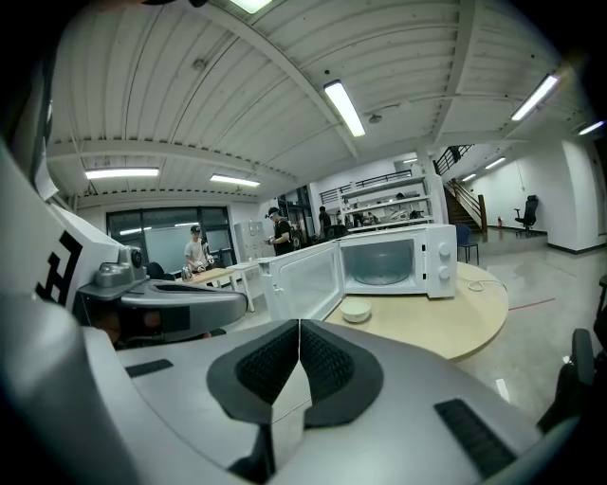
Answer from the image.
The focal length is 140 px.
Operator: The bowl seen at column 356, row 309 to the surface at column 423, row 164, how far? A rough figure will do.
Robot: 3.9 m
Operator: Check whether the distance from the camera to the surface at column 181, row 261 exceeds 2 m. Write 1 for yes and 0 for no.
Robot: 1
Operator: how much behind the surface at column 412, row 312 is the surface at column 174, row 251
A rough figure will do.
Robot: 2.9 m
Operator: Tell me the distance from the camera to the bowl seen at column 356, row 309. A rough figure will do.
Robot: 0.4 m
Operator: What depth does the camera see the surface at column 233, row 282 at? A rough figure will do.
Robot: 2.2 m
